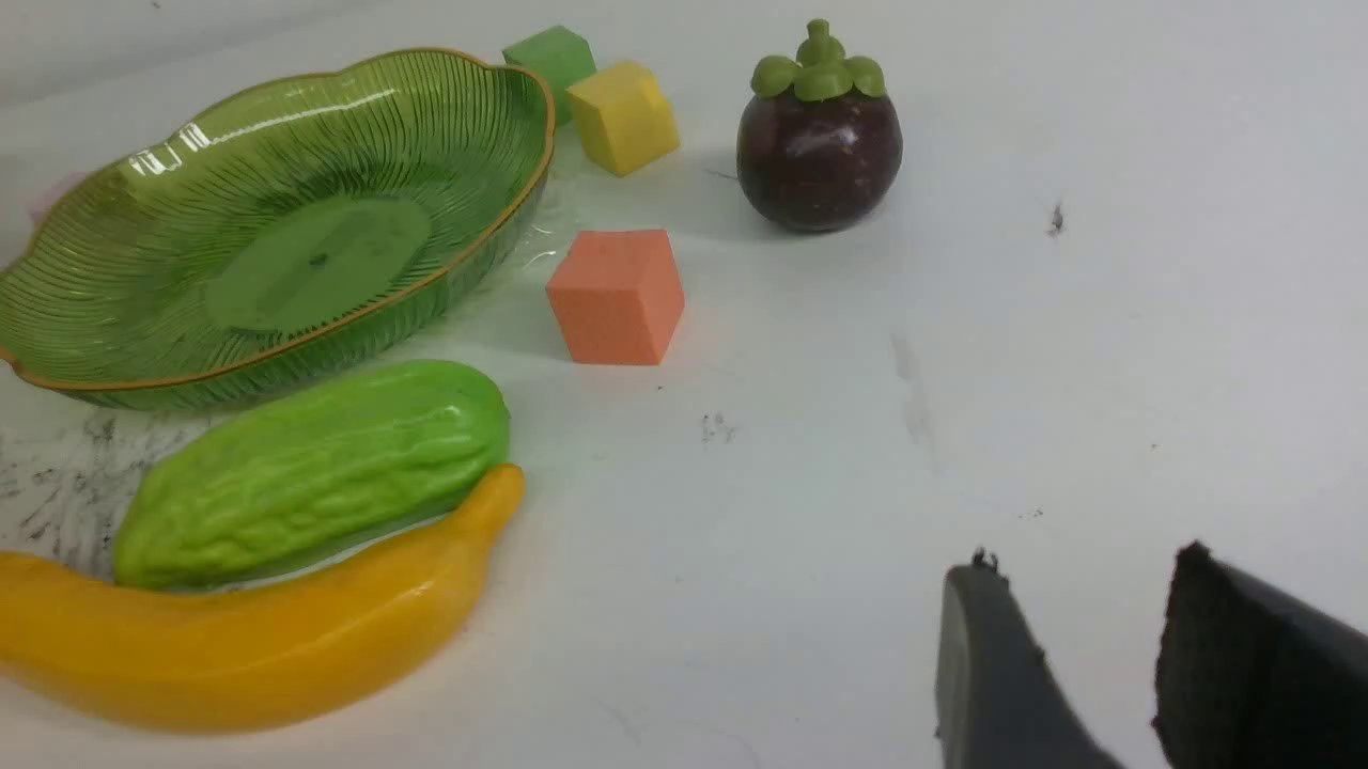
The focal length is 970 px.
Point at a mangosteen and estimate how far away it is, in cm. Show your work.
Pixel: (819, 150)
Endpoints: (756, 210), (876, 62)
Apparent span = √((876 − 756)² + (210 − 62)²) = 191 px
Physical span ≈ 6.9 cm
Distance = focal length × physical span ÷ apparent span = 970 × 6.9 ÷ 191 = 35.0 cm
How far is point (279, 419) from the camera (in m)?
0.29
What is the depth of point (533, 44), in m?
0.50
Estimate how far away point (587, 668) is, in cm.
26.3
